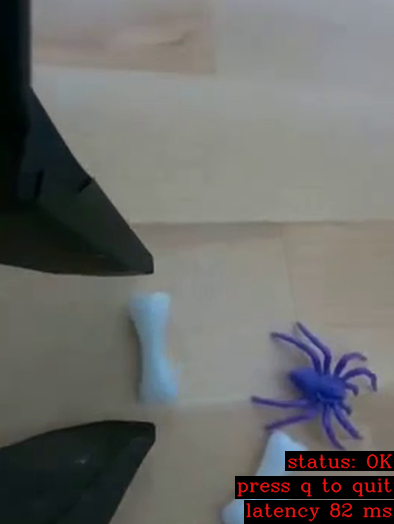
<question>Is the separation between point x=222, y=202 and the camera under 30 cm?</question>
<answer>Yep.</answer>
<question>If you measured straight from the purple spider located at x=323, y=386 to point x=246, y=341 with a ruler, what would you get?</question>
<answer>2.2 cm.</answer>
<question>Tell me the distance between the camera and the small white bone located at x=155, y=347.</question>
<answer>11.1 cm.</answer>
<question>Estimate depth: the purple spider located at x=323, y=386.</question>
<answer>11.6 cm.</answer>
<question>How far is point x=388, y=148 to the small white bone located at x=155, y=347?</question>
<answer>9.0 cm.</answer>
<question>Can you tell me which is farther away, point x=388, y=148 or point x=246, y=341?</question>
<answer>Point x=388, y=148.</answer>
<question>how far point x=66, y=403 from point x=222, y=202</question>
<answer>6.1 cm.</answer>
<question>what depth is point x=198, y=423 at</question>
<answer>10.9 cm.</answer>
